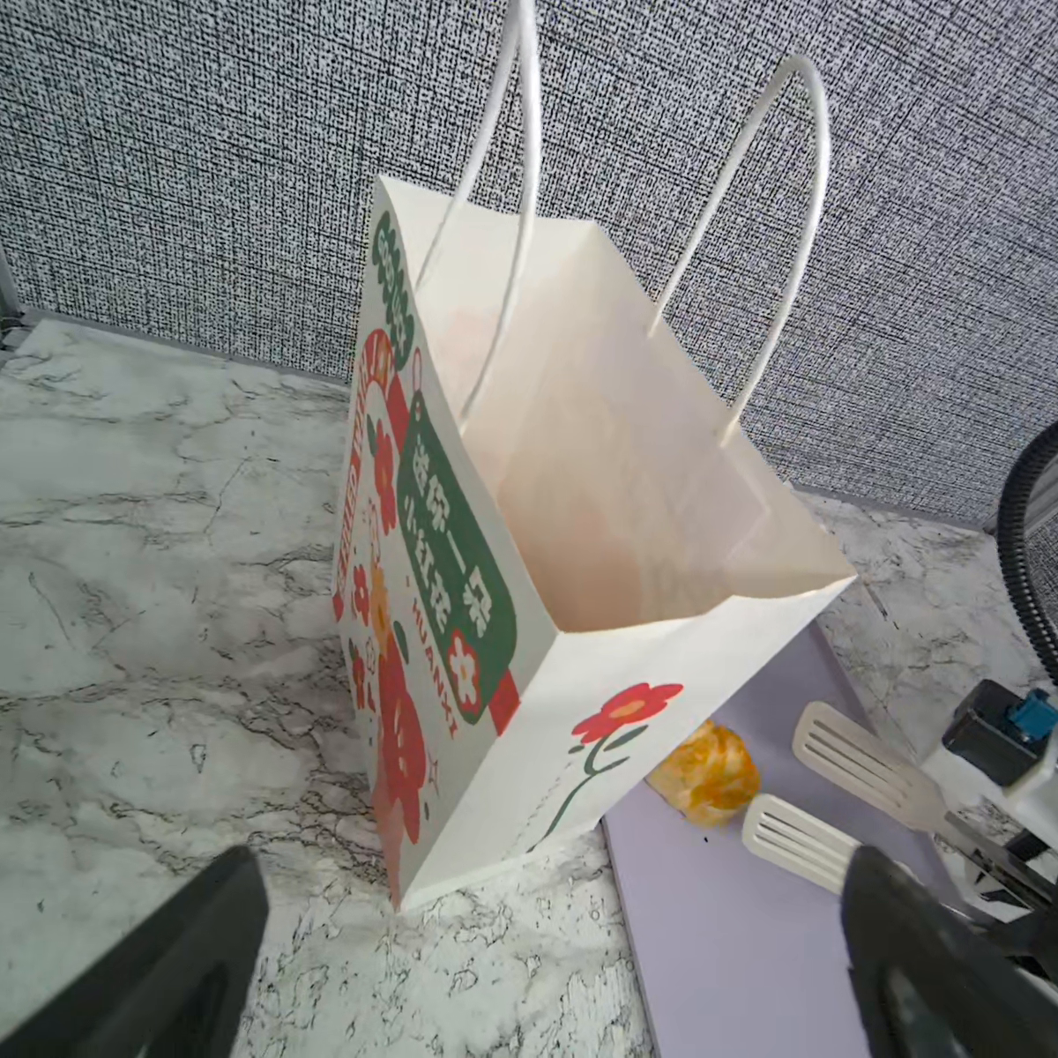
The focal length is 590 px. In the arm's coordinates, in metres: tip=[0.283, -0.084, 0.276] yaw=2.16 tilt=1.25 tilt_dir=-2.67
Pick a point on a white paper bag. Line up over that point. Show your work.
White paper bag: at (501, 696)
Spot straight below the gripper: (354, 1045)
Gap right in the picture ≈ 0.004 m
Gap up in the picture ≈ 0.053 m
Picture right, in the arm's axes = (cos(yaw), sin(yaw)) = (cos(2.16), sin(2.16)) = (-0.556, 0.831)
Picture up, in the arm's axes = (-sin(yaw), cos(yaw)) = (-0.831, -0.556)
Move = gap right · picture right + gap up · picture up = 0.004 · (-0.556, 0.831) + 0.053 · (-0.831, -0.556) = (-0.046, -0.026) m
New position = tip + move = (0.283, -0.084) + (-0.046, -0.026) = (0.237, -0.110) m
Distance to move = √((-0.046)² + (-0.026)²) = 0.053 m
Lined up before the move (within 0.02 m)? 0.053 ≥ 0.02, so no
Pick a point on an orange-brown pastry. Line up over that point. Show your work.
Orange-brown pastry: at (707, 780)
Spot straight below the gripper: (354, 1045)
Gap right in the picture ≈ 0.191 m
Gap up in the picture ≈ 0.126 m
Picture right, in the arm's axes = (cos(yaw), sin(yaw)) = (cos(2.16), sin(2.16)) = (-0.556, 0.831)
Picture up, in the arm's axes = (-sin(yaw), cos(yaw)) = (-0.831, -0.556)
Move = gap right · picture right + gap up · picture up = 0.191 · (-0.556, 0.831) + 0.126 · (-0.831, -0.556) = (-0.211, 0.089) m
New position = tip + move = (0.283, -0.084) + (-0.211, 0.089) = (0.072, 0.005) m
Distance to move = √((-0.211)² + 0.089²) = 0.229 m
Lined up before the move (within 0.02 m)? 0.229 ≥ 0.02, so no
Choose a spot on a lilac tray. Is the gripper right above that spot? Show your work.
Lilac tray: at (736, 935)
Spot straight below the gripper: (354, 1045)
Gap right in the picture ≈ 0.218 m
Gap up in the picture ≈ 0.055 m
Picture right, in the arm's axes = (cos(yaw), sin(yaw)) = (cos(2.16), sin(2.16)) = (-0.556, 0.831)
Picture up, in the arm's axes = (-sin(yaw), cos(yaw)) = (-0.831, -0.556)
Move = gap right · picture right + gap up · picture up = 0.218 · (-0.556, 0.831) + 0.055 · (-0.831, -0.556) = (-0.167, 0.151) m
New position = tip + move = (0.283, -0.084) + (-0.167, 0.151) = (0.116, 0.067) m
Distance to move = √((-0.167)² + 0.151²) = 0.225 m
Lined up (within 0.02 m)? 0.225 ≥ 0.02, so no
